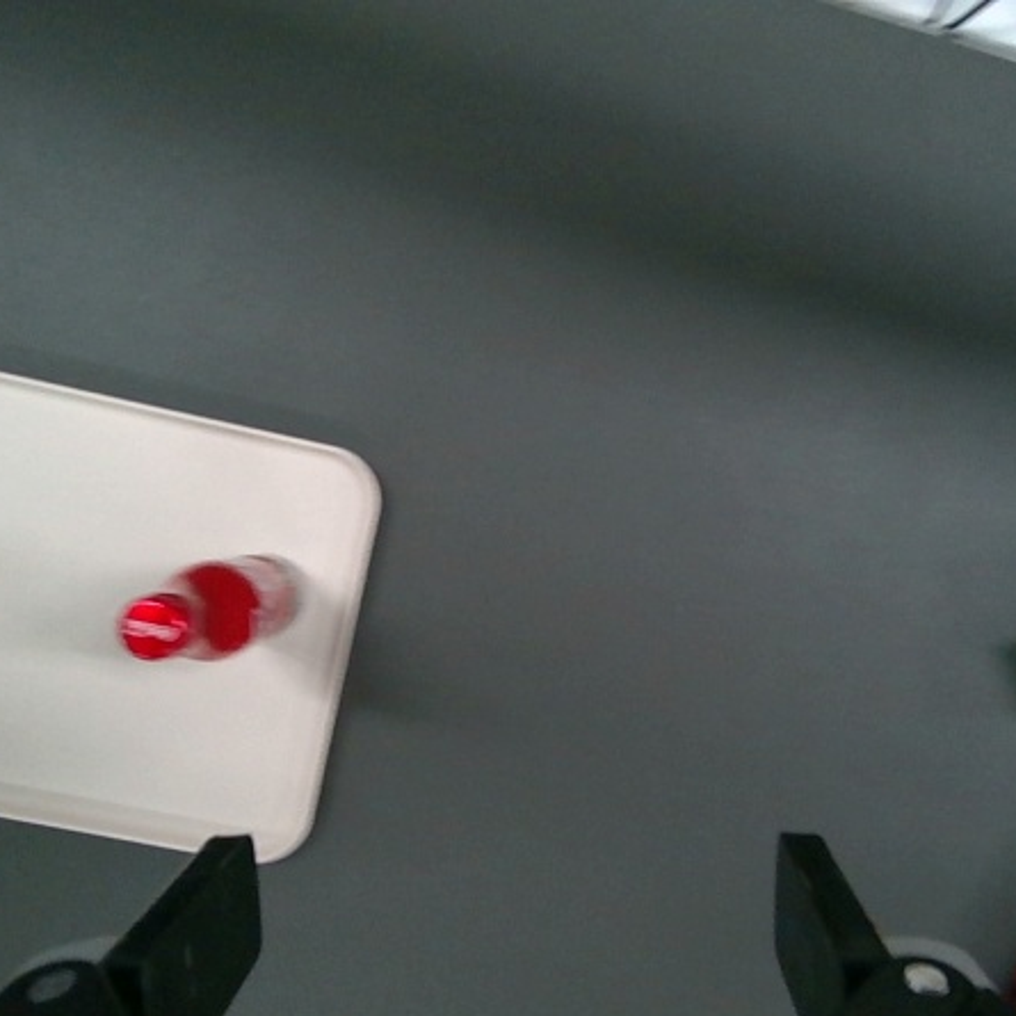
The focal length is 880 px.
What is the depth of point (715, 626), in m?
0.591
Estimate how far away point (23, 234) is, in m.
0.544
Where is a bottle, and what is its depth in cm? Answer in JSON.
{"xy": [215, 606], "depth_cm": 41.5}
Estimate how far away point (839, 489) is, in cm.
59.8
